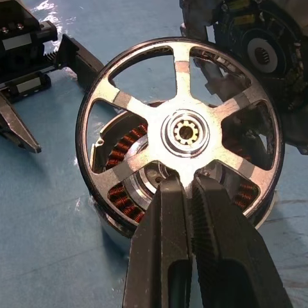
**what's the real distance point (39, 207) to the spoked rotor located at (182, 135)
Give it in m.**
approximately 0.112 m

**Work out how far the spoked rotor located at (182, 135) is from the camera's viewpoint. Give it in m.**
approximately 0.098 m

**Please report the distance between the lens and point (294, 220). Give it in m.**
approximately 0.150 m

